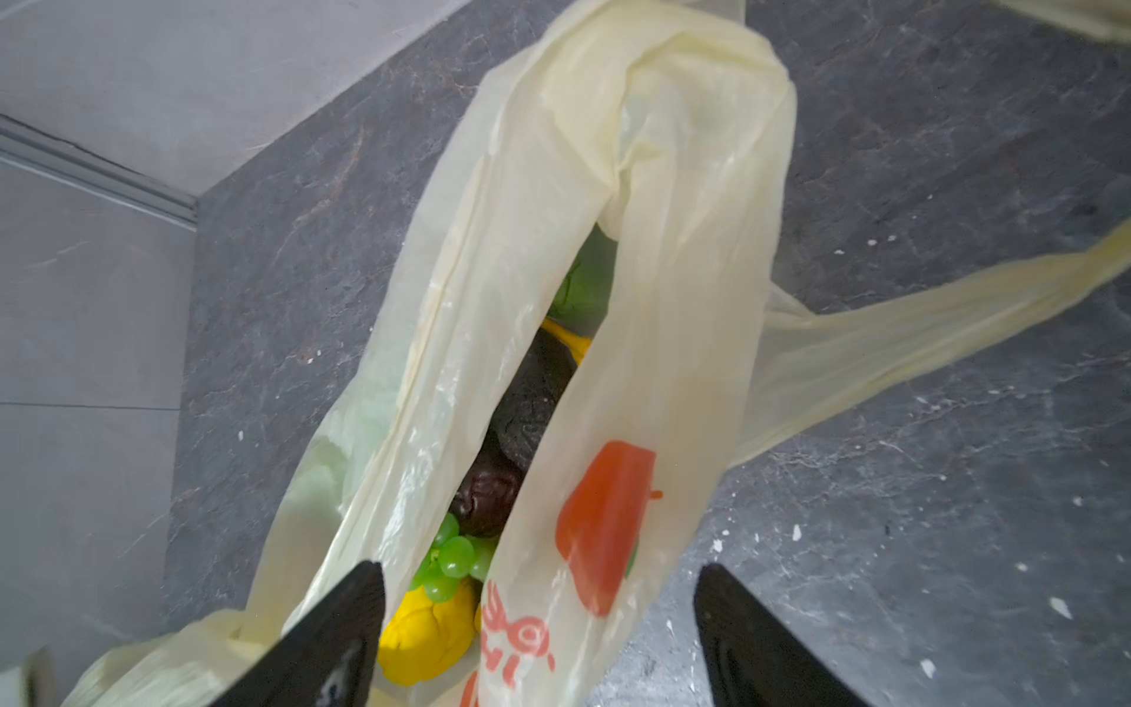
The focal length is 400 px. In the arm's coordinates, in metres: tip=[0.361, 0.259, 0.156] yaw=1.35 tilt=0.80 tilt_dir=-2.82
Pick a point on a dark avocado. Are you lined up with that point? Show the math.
Dark avocado: at (532, 404)
Spot straight below the gripper: (660, 497)
Error right in the image: about -0.057 m
Error up in the image: about 0.049 m
Image right, in the arm's axes = (cos(yaw), sin(yaw)) = (cos(1.35), sin(1.35)) = (0.219, 0.976)
Image up, in the arm's axes = (-sin(yaw), cos(yaw)) = (-0.976, 0.219)
Move = error right * image right + error up * image up = -0.057 * (0.219, 0.976) + 0.049 * (-0.976, 0.219) = (-0.060, -0.045) m
New position = tip + move = (0.361, 0.259) + (-0.060, -0.045) = (0.301, 0.214) m
Length of the move = sqrt((-0.060)^2 + (-0.045)^2) = 0.075 m
Lined up (within 0.02 m)? 0.075 >= 0.02, so no
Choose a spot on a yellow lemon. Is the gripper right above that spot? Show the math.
Yellow lemon: at (429, 631)
Spot straight below the gripper: (660, 497)
Error right in the image: about -0.114 m
Error up in the image: about -0.063 m
Image right, in the arm's axes = (cos(yaw), sin(yaw)) = (cos(1.35), sin(1.35)) = (0.219, 0.976)
Image up, in the arm's axes = (-sin(yaw), cos(yaw)) = (-0.976, 0.219)
Move = error right * image right + error up * image up = -0.114 * (0.219, 0.976) + (-0.063) * (-0.976, 0.219) = (0.037, -0.125) m
New position = tip + move = (0.361, 0.259) + (0.037, -0.125) = (0.398, 0.134) m
Length of the move = sqrt(0.037^2 + (-0.125)^2) = 0.130 m
Lined up (within 0.02 m)? 0.130 >= 0.02, so no
